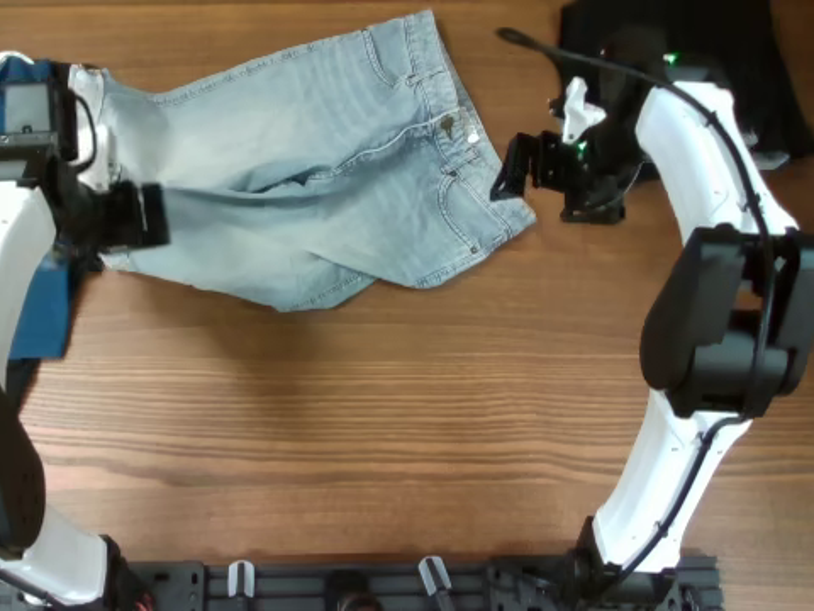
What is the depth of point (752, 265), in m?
0.536
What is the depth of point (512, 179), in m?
0.827
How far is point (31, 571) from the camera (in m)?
0.555
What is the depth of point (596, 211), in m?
0.831
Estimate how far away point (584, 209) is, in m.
0.831
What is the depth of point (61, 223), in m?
0.612
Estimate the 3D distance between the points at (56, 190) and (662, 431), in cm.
49.4
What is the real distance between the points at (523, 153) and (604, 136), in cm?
10.1
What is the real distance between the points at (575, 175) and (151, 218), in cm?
43.4
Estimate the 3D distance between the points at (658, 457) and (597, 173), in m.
0.307
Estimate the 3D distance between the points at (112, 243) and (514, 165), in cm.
42.5
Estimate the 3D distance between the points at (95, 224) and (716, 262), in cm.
51.6
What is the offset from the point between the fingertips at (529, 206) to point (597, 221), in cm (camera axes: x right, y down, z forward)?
6.1, 2.4, -5.2
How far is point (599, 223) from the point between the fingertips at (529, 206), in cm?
8.7
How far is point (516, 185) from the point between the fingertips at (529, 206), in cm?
9.7
